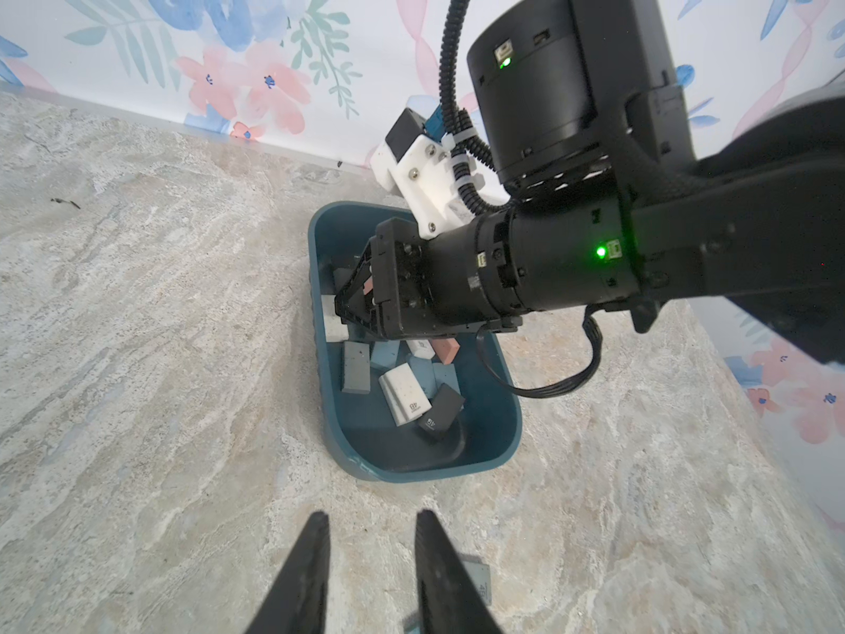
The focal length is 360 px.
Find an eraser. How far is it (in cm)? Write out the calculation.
Position in the image: (355, 351)
Edge pixels: (355, 393), (357, 342)
Span in the image = √((357 - 355)² + (393 - 342)²) = 51 px
Real span ≈ 4.4 cm
Distance from the camera = focal length · real span / span in the image = 360 · 4.4 / 51 = 31.1 cm
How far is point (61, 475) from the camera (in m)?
0.228
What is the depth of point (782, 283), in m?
0.106
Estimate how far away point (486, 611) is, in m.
0.062
